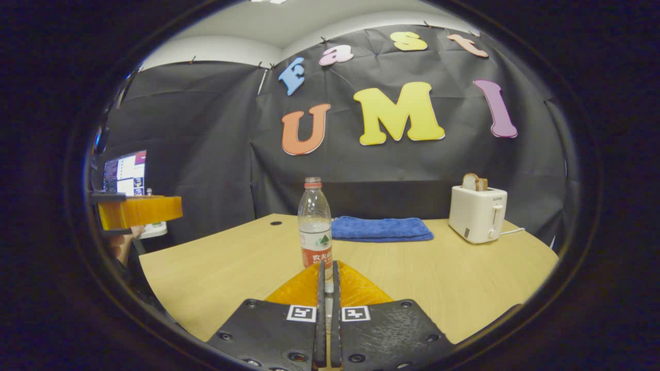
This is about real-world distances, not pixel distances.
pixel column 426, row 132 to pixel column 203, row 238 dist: 108.3 cm.
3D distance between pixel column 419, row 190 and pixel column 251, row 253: 68.0 cm.
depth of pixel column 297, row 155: 89.8 cm.
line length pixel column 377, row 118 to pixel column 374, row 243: 58.2 cm.
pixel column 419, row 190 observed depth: 62.4 cm.
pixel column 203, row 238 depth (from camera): 60.8 cm.
